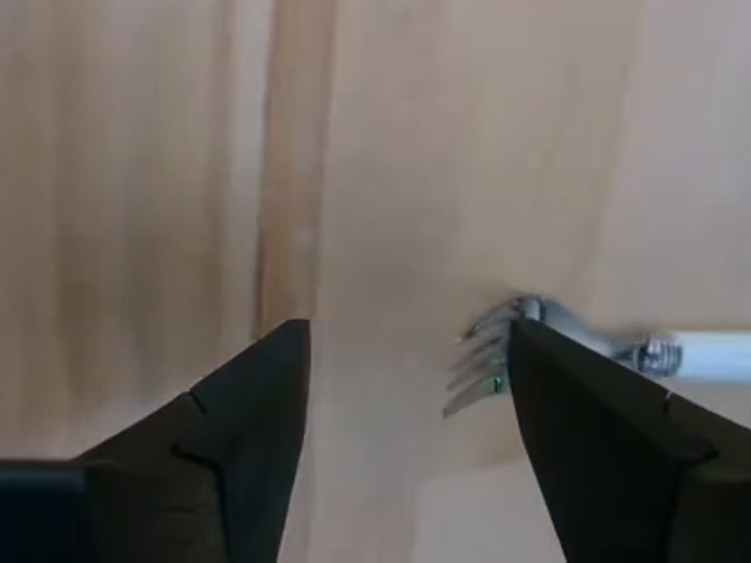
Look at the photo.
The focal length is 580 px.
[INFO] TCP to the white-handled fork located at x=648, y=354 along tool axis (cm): 4
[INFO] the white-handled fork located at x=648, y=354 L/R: right
